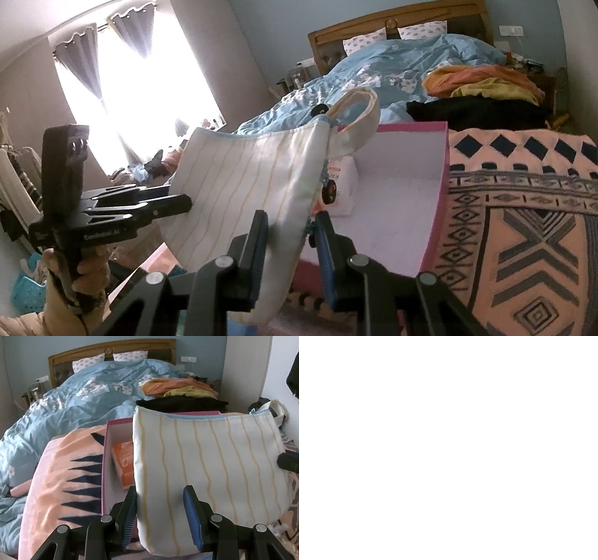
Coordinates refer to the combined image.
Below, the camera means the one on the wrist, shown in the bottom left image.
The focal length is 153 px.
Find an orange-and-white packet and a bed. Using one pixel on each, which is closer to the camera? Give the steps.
Orange-and-white packet: at (123, 467), depth ~ 28.9 cm
Bed: at (82, 401), depth ~ 89.7 cm
Depths: 28.9 < 89.7
Closer: orange-and-white packet
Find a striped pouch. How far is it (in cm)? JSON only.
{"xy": [208, 470], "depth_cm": 14.0}
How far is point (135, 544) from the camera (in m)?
0.228
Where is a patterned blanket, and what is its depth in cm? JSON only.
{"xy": [62, 475], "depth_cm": 34.4}
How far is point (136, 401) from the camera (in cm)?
85.6
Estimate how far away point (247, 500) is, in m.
0.136
